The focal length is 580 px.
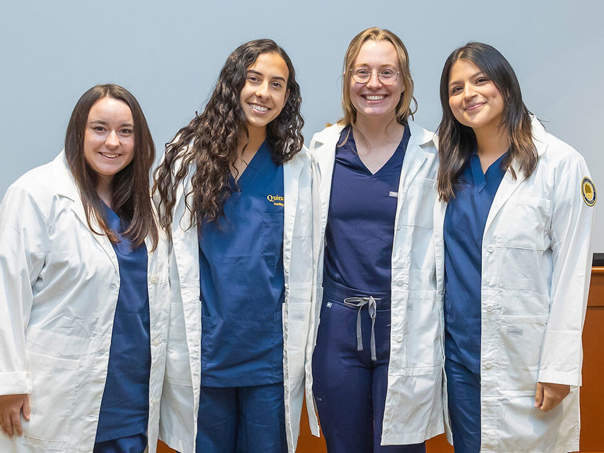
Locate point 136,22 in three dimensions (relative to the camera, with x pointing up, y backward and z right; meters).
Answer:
(0.86, -2.43, -0.69)

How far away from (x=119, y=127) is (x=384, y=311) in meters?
0.93

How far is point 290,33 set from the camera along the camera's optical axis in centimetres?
248

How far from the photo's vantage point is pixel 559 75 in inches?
98.5

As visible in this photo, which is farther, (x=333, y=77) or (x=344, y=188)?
(x=333, y=77)

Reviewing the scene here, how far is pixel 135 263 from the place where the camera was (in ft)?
5.28

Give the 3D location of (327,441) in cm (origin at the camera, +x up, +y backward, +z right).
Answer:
(-68, -183, 8)

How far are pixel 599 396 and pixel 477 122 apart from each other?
1447 mm

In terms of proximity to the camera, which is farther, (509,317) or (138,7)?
(138,7)

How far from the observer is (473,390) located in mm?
1672

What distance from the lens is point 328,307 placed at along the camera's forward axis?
1771 millimetres

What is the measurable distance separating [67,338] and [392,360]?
90 centimetres

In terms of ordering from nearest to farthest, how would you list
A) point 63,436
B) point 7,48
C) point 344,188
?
1. point 63,436
2. point 344,188
3. point 7,48

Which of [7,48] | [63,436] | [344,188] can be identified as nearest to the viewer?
[63,436]

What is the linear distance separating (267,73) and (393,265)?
68 cm

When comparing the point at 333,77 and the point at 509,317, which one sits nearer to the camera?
the point at 509,317

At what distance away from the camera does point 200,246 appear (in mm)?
1686

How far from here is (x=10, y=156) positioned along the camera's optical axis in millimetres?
2420

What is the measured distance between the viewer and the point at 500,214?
5.31 ft

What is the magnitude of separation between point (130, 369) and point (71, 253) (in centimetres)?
36

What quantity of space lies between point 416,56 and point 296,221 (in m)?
1.19

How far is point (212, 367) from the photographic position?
1642 millimetres

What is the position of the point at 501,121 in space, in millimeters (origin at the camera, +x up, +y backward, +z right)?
(312, -1700, 590)
